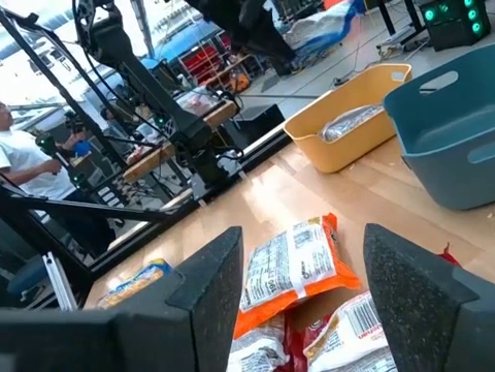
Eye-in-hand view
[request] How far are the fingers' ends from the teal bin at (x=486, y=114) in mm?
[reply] 426 mm.
